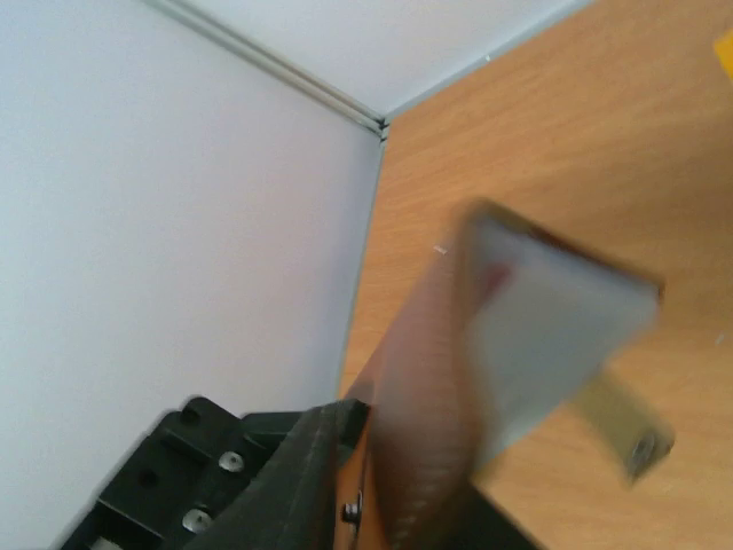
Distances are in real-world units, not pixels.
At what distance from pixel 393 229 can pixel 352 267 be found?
0.14 metres

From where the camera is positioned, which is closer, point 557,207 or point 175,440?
point 175,440

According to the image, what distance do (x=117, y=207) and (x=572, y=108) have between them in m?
0.58

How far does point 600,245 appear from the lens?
0.42m

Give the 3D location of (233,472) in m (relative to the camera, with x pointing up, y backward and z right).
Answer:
(-0.068, -0.151, -0.044)

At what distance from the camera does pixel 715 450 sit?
11.99 inches

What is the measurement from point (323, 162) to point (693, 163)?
55.8cm

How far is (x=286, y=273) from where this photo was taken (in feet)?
2.43

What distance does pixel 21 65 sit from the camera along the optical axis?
1.814 feet

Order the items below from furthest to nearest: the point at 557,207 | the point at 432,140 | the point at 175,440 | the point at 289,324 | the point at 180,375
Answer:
1. the point at 289,324
2. the point at 432,140
3. the point at 180,375
4. the point at 557,207
5. the point at 175,440

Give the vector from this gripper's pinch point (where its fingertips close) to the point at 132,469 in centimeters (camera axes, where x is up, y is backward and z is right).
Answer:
(-3.4, -5.8, -8.0)

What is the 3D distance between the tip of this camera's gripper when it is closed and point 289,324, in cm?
65.4

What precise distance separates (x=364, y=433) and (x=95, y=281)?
58.5 cm

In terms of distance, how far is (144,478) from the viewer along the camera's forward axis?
152 millimetres

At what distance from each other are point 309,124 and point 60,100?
367 mm

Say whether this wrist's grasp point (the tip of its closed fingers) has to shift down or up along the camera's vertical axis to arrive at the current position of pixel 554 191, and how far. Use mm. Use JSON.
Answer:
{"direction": "up", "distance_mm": 119}

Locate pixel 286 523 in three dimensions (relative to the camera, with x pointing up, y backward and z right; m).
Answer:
(-0.033, -0.059, -0.010)

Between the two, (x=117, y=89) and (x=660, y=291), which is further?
(x=117, y=89)

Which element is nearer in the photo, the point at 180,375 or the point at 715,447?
the point at 715,447

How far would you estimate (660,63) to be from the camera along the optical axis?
0.42m

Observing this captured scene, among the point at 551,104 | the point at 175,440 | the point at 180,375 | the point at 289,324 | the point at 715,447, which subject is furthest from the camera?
the point at 289,324

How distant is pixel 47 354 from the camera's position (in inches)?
21.37

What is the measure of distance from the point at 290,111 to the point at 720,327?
0.67 meters

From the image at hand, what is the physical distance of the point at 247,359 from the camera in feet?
2.27

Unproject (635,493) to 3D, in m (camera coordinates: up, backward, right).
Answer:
(-0.166, -0.334, 0.204)

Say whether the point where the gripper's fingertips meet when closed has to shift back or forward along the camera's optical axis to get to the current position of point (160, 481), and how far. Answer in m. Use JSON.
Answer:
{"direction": "forward", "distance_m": 0.056}

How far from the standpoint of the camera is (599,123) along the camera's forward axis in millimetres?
457
